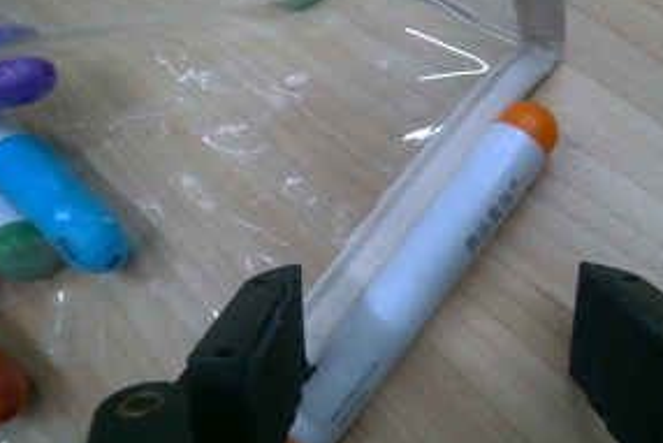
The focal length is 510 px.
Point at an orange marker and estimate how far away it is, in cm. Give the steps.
Location: (418, 277)
Endpoints: (355, 306), (410, 345)
Apparent size = sqrt((410 - 355)^2 + (345 - 306)^2) = 67 px
Physical size: about 1.4 cm
Distance = focal length * physical size / apparent size = 510 * 1.4 / 67 = 10.7 cm
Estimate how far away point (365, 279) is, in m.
0.11
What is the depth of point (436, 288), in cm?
10.6
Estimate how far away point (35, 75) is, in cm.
12.6
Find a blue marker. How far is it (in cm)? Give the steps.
Location: (28, 175)
Endpoints: (20, 210), (65, 165)
Apparent size = sqrt((65 - 20)^2 + (210 - 165)^2) = 64 px
Physical size: about 1.5 cm
Distance = focal length * physical size / apparent size = 510 * 1.5 / 64 = 12.0 cm
